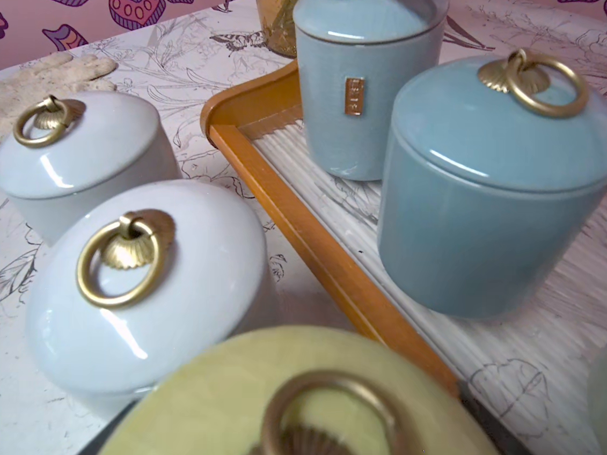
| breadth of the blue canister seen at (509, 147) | 7 centimeters |
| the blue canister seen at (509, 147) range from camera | 11 centimeters |
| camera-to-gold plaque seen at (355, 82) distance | 18 centimeters |
